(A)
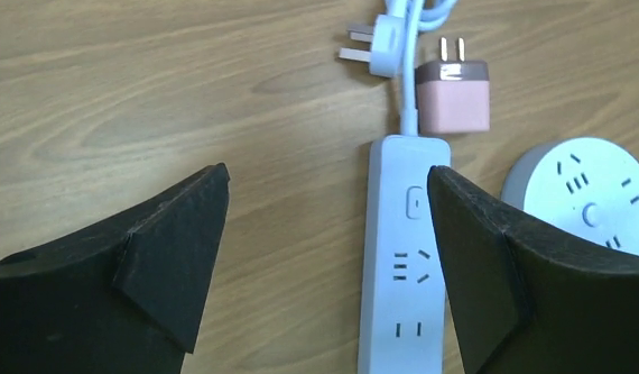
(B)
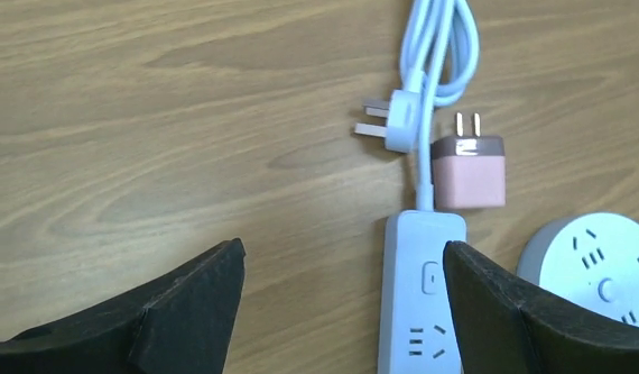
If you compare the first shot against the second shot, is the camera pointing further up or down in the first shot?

Down

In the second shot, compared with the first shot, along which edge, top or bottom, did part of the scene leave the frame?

Bottom

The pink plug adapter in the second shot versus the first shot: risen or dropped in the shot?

Dropped

